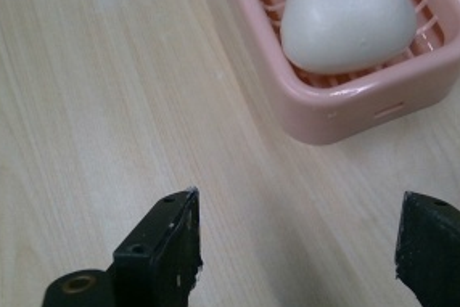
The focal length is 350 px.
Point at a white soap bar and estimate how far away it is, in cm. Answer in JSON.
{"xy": [345, 31], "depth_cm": 12.6}
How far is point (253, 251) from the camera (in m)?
0.150
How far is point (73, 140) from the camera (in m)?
0.175
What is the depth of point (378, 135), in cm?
15.9
